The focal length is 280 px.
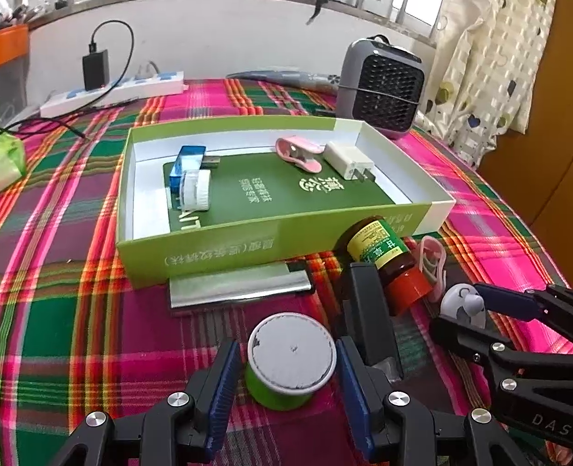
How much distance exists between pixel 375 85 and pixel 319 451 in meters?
0.37

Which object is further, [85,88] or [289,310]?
[85,88]

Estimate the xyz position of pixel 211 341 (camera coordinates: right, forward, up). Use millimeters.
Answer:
(-37, 126, -52)

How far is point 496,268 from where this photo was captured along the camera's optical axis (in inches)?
8.24

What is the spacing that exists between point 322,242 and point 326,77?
43.0 cm

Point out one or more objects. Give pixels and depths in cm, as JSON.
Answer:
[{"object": "green-based disc", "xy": [292, 359], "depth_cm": 9.5}, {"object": "green box", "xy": [240, 246], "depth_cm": 14.5}]

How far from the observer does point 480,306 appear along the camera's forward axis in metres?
0.14

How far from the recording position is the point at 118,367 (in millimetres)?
105

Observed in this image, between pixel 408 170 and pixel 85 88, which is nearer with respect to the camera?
pixel 408 170

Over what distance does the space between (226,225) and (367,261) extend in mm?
79

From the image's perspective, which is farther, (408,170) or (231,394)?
(408,170)

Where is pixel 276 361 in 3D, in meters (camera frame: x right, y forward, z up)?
(-0.004, 0.094, -0.045)

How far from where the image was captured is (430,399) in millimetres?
117

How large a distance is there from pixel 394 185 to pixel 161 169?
218 millimetres

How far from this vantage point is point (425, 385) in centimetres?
12.4

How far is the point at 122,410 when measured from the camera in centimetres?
9.1

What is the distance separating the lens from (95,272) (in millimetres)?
140

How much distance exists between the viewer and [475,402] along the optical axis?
0.12 meters
